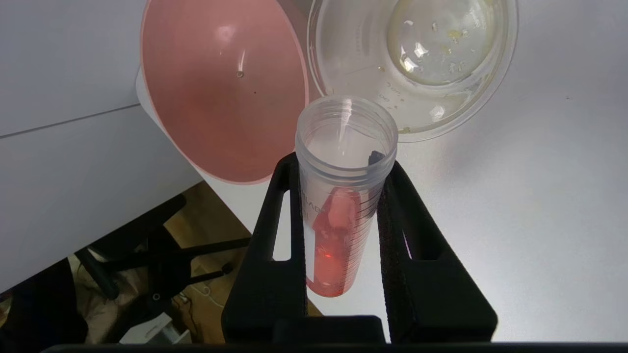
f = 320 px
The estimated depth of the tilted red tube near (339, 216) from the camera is 11 centimeters.
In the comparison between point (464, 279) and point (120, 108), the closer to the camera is point (464, 279).
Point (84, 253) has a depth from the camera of 86 centimeters.
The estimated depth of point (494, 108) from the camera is 21 centimeters.
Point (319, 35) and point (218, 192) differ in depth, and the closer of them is point (319, 35).
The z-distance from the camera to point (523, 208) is 23 centimeters.
